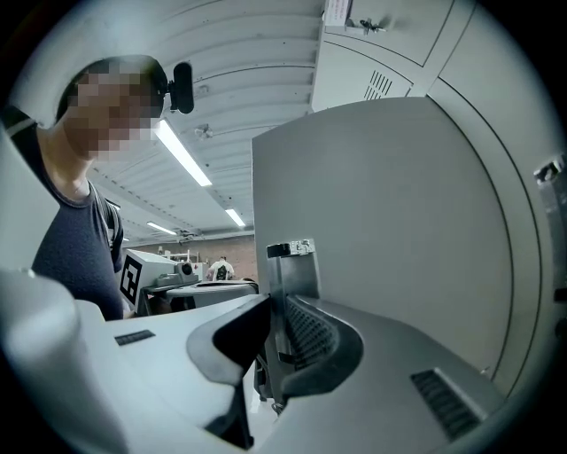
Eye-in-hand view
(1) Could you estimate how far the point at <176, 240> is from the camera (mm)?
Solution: It's roughly 4565 mm from the lens.
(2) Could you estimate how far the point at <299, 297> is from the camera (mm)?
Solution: It's roughly 99 mm from the lens.
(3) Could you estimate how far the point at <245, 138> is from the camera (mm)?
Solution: It's roughly 1630 mm from the lens.
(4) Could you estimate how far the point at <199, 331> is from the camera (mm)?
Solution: It's roughly 49 mm from the lens.
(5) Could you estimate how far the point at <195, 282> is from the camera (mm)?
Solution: It's roughly 178 mm from the lens.
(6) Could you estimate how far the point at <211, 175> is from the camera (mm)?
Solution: It's roughly 2234 mm from the lens.
